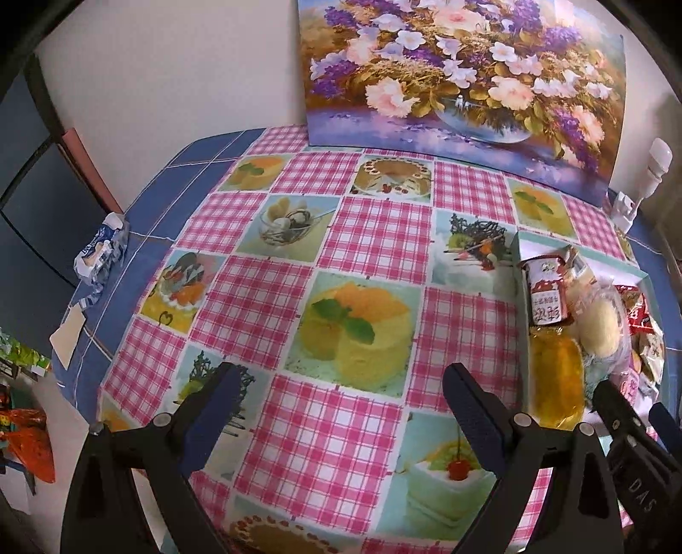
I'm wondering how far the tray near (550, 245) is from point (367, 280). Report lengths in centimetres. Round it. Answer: About 24 cm.
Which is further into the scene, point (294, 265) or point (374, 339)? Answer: Point (294, 265).
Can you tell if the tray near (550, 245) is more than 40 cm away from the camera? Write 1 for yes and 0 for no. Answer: 0
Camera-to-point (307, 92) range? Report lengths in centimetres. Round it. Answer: About 37 cm.
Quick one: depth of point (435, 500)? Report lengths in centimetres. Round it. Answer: About 16 cm.
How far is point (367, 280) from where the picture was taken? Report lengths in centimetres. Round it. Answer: About 28 cm.
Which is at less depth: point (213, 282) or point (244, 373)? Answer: Point (244, 373).
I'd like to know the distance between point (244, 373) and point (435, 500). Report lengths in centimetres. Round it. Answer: About 22 cm.
